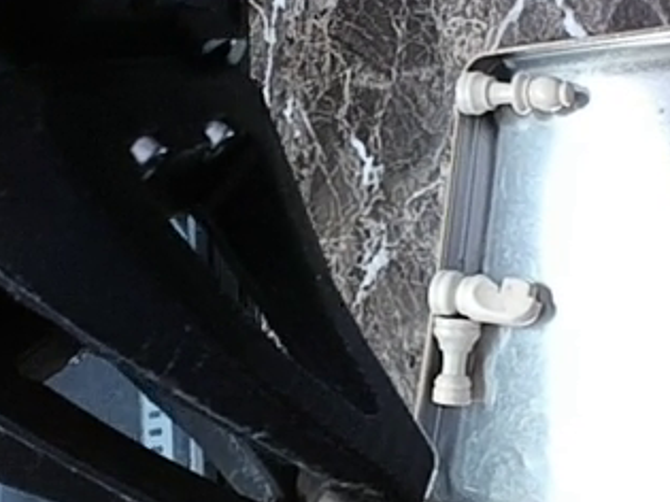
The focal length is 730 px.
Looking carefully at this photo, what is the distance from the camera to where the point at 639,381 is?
209 millimetres

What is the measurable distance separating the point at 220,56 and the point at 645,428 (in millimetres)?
165

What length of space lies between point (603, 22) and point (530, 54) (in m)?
0.030

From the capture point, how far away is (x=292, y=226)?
0.122m

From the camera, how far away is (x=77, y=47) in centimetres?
9.7

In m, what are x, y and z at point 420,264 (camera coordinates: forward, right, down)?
(0.287, 0.034, 0.006)

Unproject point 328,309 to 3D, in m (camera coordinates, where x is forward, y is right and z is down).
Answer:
(0.117, -0.001, 0.009)

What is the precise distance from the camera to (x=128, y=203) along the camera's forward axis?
84 mm

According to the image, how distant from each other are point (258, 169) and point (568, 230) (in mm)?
144

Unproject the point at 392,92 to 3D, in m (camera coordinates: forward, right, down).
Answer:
(0.313, 0.025, -0.069)

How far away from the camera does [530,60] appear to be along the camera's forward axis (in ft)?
0.838

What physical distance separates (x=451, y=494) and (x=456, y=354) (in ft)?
0.176

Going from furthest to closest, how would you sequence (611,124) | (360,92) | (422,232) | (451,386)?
(360,92), (422,232), (451,386), (611,124)

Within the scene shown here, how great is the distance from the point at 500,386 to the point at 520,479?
3.4cm

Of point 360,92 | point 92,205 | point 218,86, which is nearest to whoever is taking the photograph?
point 92,205

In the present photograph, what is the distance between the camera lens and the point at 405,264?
0.294 metres

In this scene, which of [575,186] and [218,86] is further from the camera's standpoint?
[575,186]

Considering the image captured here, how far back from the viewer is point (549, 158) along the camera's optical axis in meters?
0.246

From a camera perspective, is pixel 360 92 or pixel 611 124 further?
pixel 360 92

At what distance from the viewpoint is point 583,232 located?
0.760ft

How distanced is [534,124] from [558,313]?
0.068 metres

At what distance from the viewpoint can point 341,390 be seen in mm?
113

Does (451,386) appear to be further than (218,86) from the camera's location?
Yes
